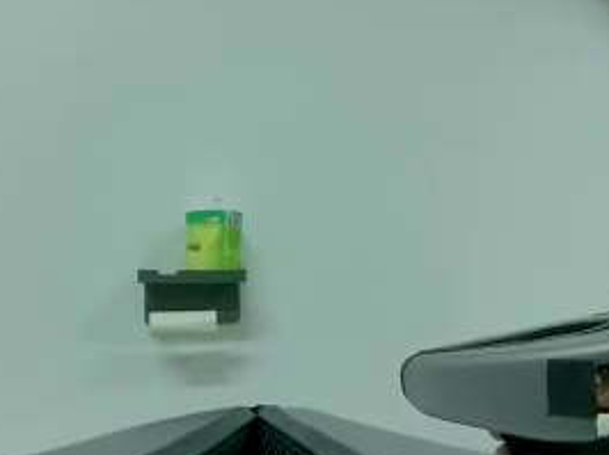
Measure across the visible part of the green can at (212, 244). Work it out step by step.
Actual size ~ 9.2 cm
Endpoints: (212, 209), (212, 268)
Size in pixels = 268 - 209 = 59 px
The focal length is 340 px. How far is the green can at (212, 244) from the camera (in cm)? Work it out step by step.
Depth = focal length * actual size / size in pixels = 340 * 9.2 / 59 = 53.0 cm
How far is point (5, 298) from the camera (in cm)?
53.4
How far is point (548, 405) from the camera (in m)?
0.08
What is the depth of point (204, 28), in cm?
65.3
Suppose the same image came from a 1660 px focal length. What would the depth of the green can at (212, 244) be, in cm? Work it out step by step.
Depth = focal length * actual size / size in pixels = 1660 * 9.2 / 59 = 258.8 cm
